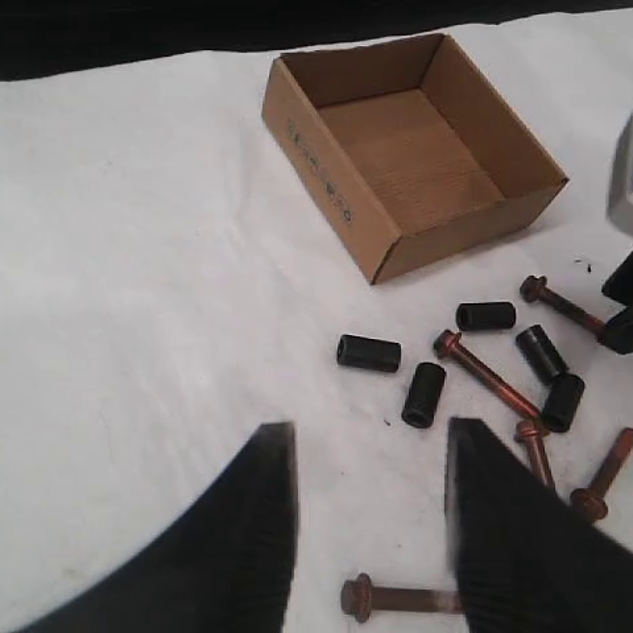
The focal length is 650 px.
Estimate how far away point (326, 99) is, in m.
0.47
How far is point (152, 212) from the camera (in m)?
0.38
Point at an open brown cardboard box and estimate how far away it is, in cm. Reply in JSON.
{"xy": [335, 198], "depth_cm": 40.5}
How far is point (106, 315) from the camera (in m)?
0.34
